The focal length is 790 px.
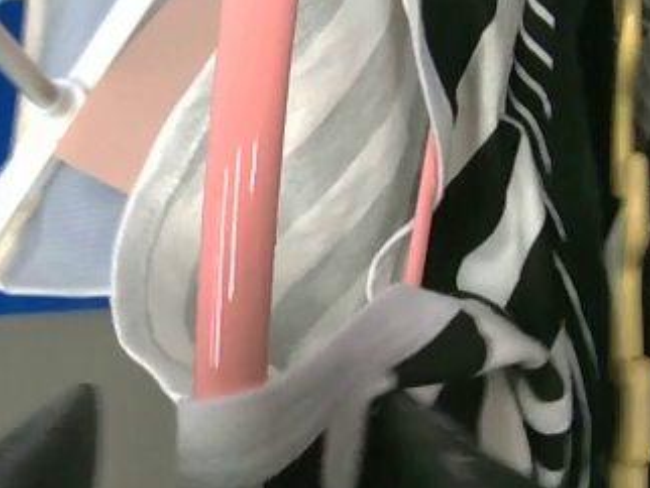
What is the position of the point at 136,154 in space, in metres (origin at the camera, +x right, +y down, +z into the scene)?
(-0.149, -0.070, 0.617)

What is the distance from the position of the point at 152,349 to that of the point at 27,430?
0.381ft

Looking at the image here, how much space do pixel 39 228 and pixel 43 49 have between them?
17.8 centimetres

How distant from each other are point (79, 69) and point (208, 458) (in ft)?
2.031

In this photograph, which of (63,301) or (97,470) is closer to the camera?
(97,470)

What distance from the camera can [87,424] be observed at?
131mm

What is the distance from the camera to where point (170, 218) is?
0.237 meters

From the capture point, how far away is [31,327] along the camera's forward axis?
0.631 m

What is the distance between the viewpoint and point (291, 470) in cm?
11.9

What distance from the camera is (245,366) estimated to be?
109 millimetres

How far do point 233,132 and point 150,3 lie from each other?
24.50 inches

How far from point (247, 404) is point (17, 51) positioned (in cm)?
54.3

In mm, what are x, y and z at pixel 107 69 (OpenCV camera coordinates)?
(-186, -149, 671)

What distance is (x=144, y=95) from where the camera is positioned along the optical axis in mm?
637

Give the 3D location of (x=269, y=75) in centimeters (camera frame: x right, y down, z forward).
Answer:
(-0.8, -2.3, 11.0)

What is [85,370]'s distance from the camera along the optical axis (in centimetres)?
60.3

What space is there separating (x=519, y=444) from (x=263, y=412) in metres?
0.076

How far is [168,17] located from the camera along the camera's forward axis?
0.668 meters

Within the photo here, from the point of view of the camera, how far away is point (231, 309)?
10.8 centimetres
